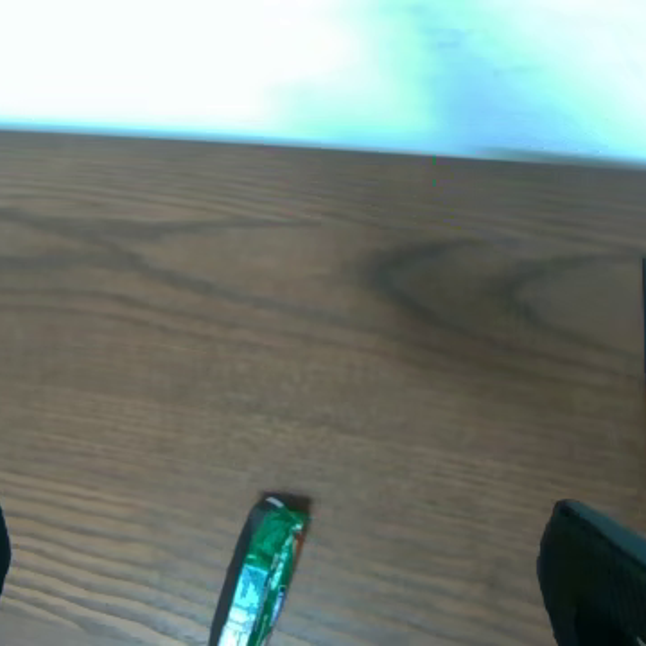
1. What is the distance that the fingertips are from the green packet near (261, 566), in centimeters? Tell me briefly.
The gap from the gripper tips to the green packet near (261, 566) is around 24.5 centimeters.
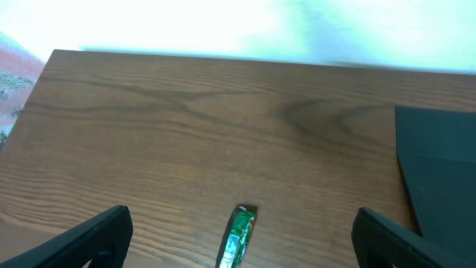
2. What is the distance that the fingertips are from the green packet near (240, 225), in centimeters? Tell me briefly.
The gap from the gripper tips to the green packet near (240, 225) is around 24.6 centimeters.
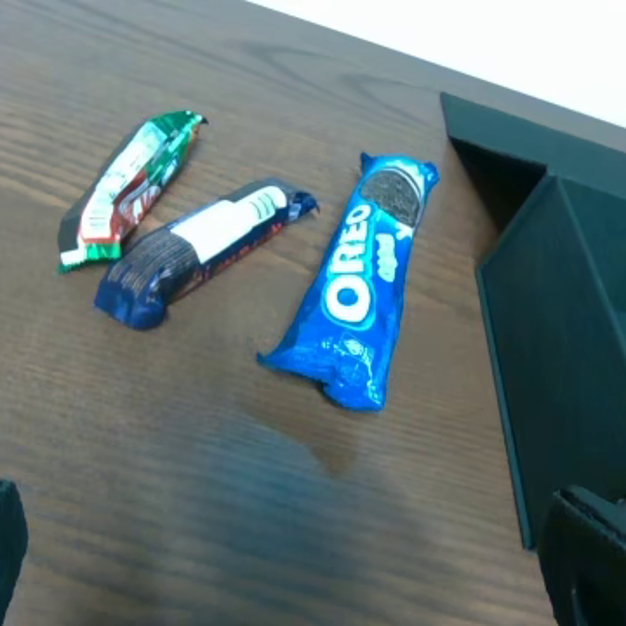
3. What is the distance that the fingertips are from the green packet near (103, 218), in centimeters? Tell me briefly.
The gap from the gripper tips to the green packet near (103, 218) is around 20.6 centimeters.
